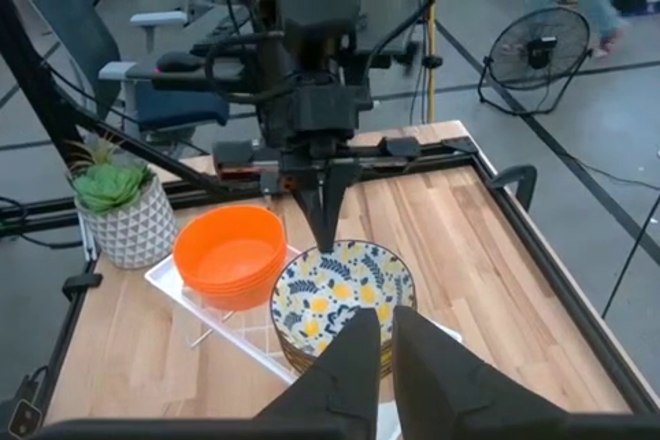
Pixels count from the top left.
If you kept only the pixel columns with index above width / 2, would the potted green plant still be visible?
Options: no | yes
no
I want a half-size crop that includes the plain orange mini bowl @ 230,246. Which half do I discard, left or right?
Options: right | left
right
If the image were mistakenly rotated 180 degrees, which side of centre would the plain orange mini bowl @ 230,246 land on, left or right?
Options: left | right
right
